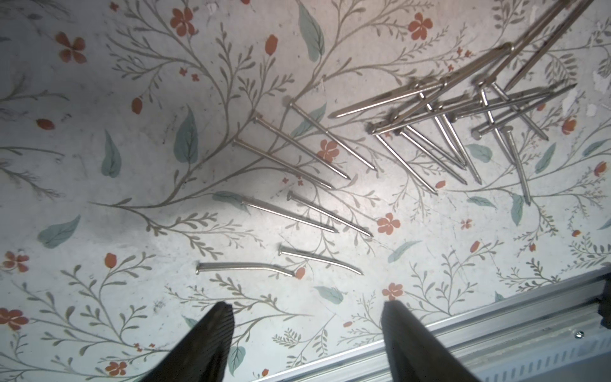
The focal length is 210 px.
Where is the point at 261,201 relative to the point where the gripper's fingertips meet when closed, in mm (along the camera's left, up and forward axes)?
(30, 44, 52)

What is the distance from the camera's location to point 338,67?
12.8 cm

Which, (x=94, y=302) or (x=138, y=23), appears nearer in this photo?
(x=138, y=23)

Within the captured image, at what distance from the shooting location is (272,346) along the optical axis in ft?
0.62

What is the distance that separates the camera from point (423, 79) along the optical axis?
0.448 feet

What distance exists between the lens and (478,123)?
0.15 metres

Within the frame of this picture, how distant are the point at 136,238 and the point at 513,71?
10.77 inches

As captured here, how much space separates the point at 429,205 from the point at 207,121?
166 millimetres

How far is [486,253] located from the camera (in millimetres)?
187

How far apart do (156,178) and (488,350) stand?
1.135 feet

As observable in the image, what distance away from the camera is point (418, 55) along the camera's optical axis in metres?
0.13

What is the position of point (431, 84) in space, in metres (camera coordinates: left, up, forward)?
(-0.080, 0.063, 0.136)

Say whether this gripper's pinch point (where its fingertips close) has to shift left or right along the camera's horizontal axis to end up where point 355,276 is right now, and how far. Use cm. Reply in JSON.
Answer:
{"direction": "right", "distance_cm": 4.2}

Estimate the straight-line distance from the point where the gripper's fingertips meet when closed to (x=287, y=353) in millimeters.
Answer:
132

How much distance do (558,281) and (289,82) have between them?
308mm

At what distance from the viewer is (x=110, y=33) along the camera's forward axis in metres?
0.11

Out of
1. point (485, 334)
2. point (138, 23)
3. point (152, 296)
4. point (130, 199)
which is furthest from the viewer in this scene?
point (485, 334)

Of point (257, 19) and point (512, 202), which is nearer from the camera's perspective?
point (257, 19)

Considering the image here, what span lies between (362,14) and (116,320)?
0.26 metres

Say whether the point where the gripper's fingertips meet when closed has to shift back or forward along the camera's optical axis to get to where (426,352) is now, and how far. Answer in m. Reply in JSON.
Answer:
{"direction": "back", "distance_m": 0.030}

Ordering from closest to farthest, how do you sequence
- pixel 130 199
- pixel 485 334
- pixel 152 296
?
1. pixel 130 199
2. pixel 152 296
3. pixel 485 334

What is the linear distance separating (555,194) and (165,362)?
27.8cm

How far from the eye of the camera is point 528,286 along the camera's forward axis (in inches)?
8.14

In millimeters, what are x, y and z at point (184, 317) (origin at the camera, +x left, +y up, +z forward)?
(94, -93, 167)

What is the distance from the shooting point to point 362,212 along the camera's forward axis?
160 millimetres

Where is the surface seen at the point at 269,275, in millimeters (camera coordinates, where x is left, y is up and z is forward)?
(27, -61, 165)

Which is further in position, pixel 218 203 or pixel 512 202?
pixel 512 202
